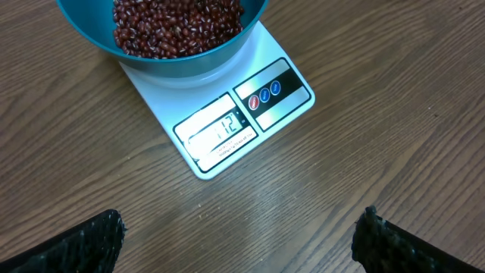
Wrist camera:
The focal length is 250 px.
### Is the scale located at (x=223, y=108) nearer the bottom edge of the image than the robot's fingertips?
No.

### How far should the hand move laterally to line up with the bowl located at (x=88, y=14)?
Left by 12.9 centimeters.

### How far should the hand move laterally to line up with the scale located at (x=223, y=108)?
Left by 2.1 centimeters.

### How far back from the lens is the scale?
~25.0 centimeters.

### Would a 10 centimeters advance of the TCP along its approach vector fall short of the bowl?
Yes.

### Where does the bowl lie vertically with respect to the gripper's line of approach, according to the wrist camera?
Up by 7.5 centimeters.

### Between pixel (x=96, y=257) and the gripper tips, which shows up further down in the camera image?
Pixel (x=96, y=257).

